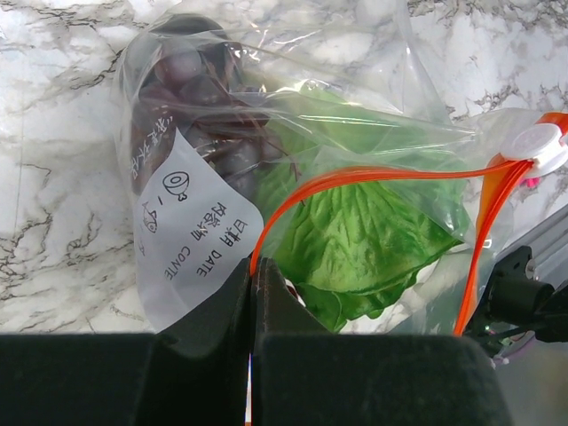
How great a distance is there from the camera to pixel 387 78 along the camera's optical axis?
375 millimetres

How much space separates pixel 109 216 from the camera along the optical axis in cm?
24.7

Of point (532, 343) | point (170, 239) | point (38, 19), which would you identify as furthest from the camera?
point (532, 343)

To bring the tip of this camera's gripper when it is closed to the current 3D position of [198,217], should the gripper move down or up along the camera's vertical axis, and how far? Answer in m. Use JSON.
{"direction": "up", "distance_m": 0.018}

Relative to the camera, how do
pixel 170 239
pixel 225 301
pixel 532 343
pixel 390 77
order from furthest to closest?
pixel 532 343 → pixel 390 77 → pixel 170 239 → pixel 225 301

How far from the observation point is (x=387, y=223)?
6.96 inches

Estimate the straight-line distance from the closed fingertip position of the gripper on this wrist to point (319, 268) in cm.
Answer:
3.4

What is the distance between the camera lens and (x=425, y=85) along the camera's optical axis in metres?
0.407

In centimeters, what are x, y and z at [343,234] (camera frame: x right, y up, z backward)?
(2.6, -1.0, -17.2)

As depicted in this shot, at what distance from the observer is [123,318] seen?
25.8cm

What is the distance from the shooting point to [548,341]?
459 millimetres

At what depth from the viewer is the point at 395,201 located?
7.02 inches

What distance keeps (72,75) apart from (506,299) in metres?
0.525

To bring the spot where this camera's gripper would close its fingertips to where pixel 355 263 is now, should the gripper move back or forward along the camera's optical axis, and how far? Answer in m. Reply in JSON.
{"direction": "forward", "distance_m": 0.023}

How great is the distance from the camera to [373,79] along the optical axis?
1.196ft

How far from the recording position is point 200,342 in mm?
71

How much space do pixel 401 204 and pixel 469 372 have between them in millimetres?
153

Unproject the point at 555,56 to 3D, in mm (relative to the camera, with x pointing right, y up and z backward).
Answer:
(388, 224, -557)

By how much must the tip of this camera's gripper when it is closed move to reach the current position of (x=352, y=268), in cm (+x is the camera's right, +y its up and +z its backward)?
(4.1, -0.4, -2.3)

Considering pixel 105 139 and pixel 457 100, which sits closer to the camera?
pixel 105 139

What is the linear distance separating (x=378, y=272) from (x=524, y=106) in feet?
1.580

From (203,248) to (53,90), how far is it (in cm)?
14.9

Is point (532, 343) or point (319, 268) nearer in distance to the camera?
point (319, 268)

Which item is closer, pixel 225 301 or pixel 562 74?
pixel 225 301

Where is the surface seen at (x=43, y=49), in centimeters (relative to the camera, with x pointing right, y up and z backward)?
(-13.9, 9.4, -21.8)

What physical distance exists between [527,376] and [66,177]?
71.4 centimetres

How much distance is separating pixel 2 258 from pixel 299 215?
0.583ft
